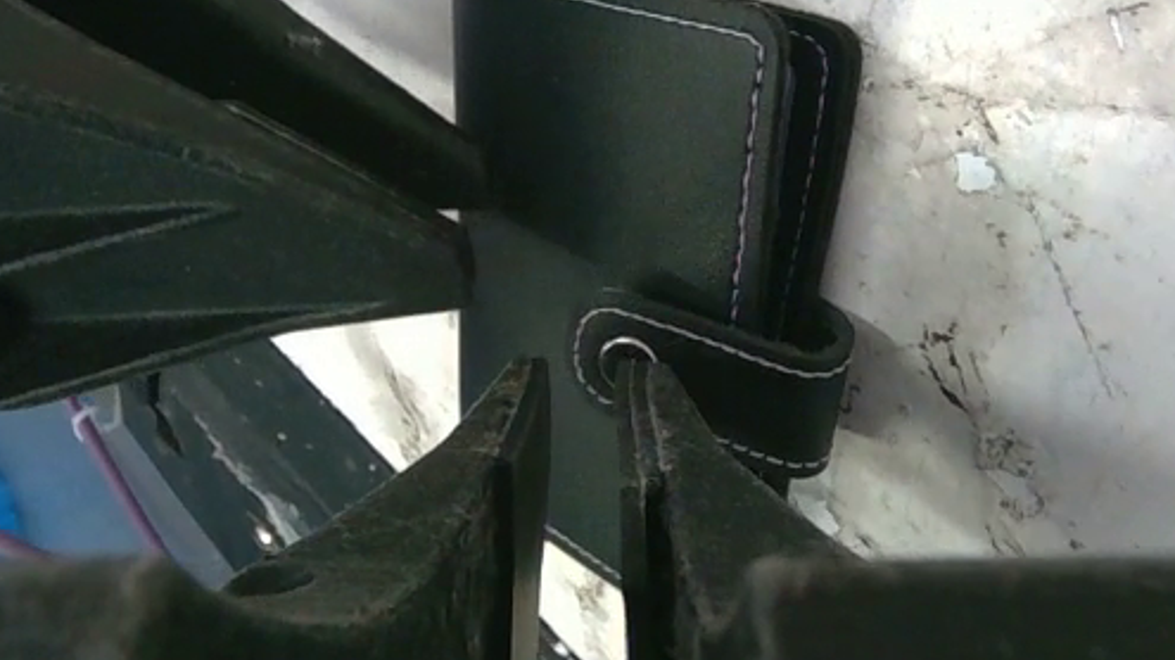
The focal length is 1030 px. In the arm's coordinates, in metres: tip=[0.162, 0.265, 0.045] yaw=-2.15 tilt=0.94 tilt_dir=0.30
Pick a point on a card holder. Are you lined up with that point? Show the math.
Card holder: pixel (658, 96)
Going straight down, the gripper lands at: (741, 313)
Offset right in the image ≈ -0.001 m
Offset up in the image ≈ 0.039 m
Image right, in the arm's axes = (cos(yaw), sin(yaw)) = (cos(-2.15), sin(-2.15)) = (-0.547, -0.837)
Image up, in the arm's axes = (-sin(yaw), cos(yaw)) = (0.837, -0.547)
Move = offset right * image right + offset up * image up = -0.001 * (-0.547, -0.837) + 0.039 * (0.837, -0.547) = (0.033, -0.020) m
Goal = tip + move = (0.162, 0.265) + (0.033, -0.020) = (0.195, 0.245) m
Length of the move = sqrt(0.033^2 + (-0.020)^2) = 0.039 m
Lined up (within 0.02 m)? 0.039 >= 0.02, so no
